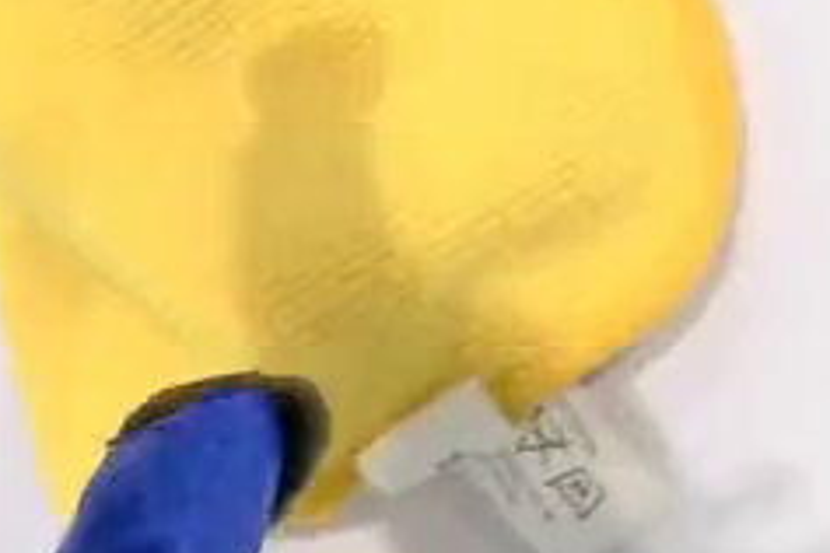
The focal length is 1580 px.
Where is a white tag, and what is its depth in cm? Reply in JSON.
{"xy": [562, 477], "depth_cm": 23.3}
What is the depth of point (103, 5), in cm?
24.7
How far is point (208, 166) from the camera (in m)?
0.244
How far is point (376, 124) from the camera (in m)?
0.231
